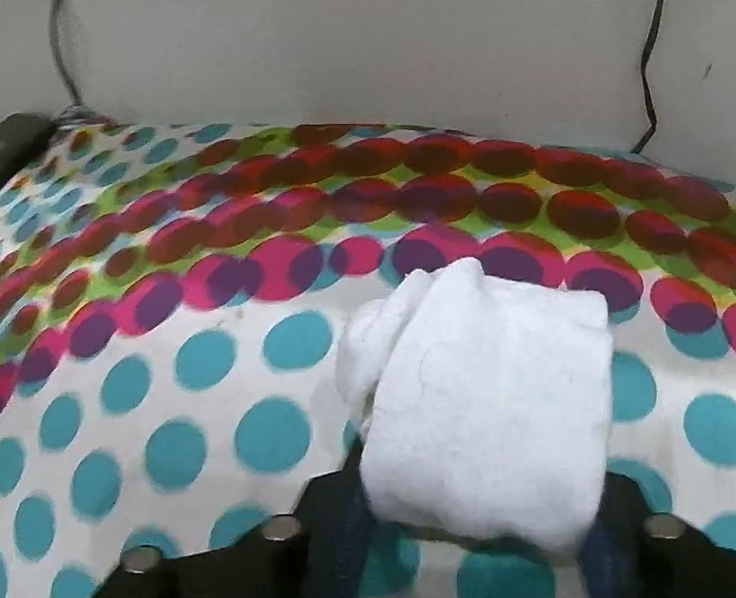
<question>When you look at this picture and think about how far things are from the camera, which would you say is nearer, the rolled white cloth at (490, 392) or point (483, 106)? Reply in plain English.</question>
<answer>The rolled white cloth at (490, 392).</answer>
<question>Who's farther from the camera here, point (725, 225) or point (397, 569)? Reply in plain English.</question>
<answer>Point (725, 225) sits farther back.</answer>
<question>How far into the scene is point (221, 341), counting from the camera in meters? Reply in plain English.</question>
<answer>It's roughly 0.166 metres from the lens.</answer>
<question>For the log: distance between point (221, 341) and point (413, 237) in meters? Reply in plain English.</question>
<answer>Approximately 0.080 metres.</answer>
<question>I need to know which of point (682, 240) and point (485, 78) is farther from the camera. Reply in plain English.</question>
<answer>point (485, 78)</answer>
